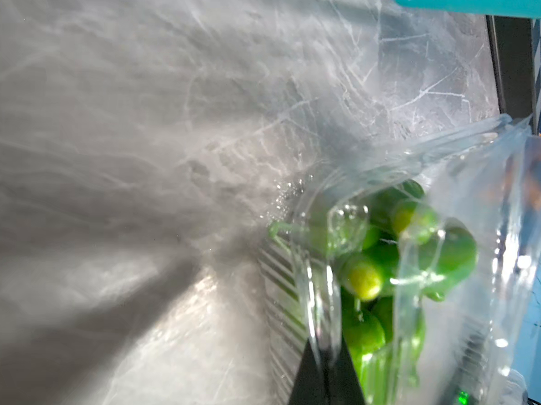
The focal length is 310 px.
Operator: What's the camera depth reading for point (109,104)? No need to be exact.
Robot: Around 9 cm
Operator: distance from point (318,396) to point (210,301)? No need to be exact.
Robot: Around 6 cm
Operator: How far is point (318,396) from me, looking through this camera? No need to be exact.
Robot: Around 7 cm
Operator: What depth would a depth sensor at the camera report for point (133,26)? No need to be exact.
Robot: Around 9 cm
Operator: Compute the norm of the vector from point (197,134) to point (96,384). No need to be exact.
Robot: Around 7 cm
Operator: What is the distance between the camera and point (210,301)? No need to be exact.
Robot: Around 12 cm
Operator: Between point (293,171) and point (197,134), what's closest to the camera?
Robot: Point (197,134)
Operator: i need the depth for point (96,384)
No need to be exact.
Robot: Around 10 cm
